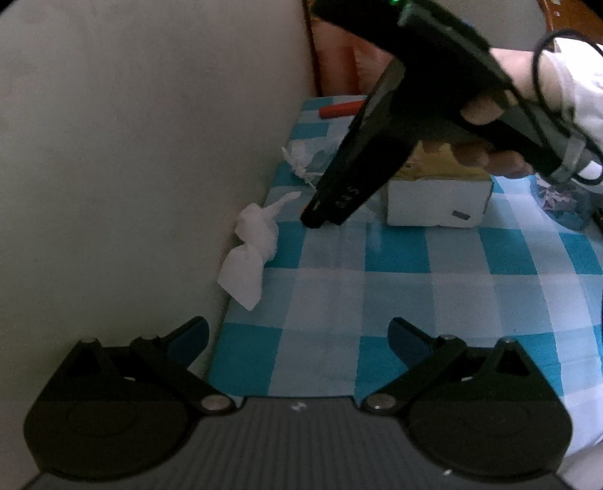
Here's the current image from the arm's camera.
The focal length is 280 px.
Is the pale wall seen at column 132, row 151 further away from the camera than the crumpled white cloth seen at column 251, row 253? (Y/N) N
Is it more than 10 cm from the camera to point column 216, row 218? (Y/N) Y
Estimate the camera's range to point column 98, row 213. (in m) 0.098 m
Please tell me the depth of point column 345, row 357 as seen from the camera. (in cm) 17.6 cm
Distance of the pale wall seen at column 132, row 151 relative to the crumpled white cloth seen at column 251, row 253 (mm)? 120 mm
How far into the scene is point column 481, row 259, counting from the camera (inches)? 8.0 in
